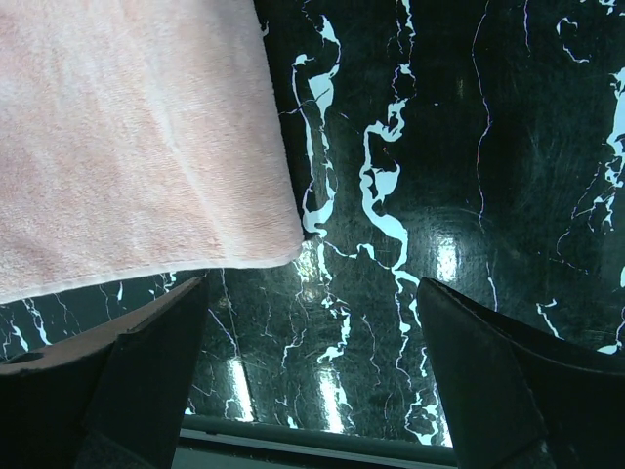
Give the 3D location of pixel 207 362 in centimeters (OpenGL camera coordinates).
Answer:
(-8.9, -10.1, -31.2)

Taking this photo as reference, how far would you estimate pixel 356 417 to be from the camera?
0.291 meters

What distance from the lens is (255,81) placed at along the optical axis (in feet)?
0.637

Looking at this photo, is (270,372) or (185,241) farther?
(270,372)

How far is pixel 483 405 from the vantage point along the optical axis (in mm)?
93

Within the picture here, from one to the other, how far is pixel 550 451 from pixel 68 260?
0.991 feet

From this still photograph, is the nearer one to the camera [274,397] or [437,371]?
[437,371]

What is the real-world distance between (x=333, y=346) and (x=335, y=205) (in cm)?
10.4

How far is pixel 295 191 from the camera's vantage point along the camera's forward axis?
23.7 cm

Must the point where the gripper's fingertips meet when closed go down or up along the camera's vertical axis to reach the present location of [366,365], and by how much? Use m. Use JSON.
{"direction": "down", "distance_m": 0.071}

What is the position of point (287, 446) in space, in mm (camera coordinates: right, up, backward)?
(-25, -178, -326)

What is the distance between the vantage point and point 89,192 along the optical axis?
0.823 feet

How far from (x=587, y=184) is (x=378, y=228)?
0.360 feet

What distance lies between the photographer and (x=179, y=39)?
18.9 centimetres

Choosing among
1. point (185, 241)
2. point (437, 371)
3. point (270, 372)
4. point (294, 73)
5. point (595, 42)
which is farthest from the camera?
point (270, 372)

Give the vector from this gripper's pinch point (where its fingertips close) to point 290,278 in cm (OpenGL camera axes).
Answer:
(-1.6, -0.8, -11.2)

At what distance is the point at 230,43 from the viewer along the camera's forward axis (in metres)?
0.185

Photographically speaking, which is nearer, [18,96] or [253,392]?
[18,96]

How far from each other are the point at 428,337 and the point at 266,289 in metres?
0.152

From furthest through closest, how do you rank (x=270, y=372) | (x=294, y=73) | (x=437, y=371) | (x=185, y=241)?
1. (x=270, y=372)
2. (x=185, y=241)
3. (x=294, y=73)
4. (x=437, y=371)

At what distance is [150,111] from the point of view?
20.6cm

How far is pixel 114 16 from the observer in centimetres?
20.2

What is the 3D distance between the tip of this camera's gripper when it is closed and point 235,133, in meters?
0.095

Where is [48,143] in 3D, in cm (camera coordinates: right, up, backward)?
(-17.6, 6.3, -24.8)

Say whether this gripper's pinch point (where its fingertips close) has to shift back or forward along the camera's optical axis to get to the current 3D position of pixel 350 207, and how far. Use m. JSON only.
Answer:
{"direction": "forward", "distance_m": 0.082}

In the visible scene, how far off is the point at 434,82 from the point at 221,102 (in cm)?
10.8

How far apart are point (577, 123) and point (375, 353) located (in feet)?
0.589
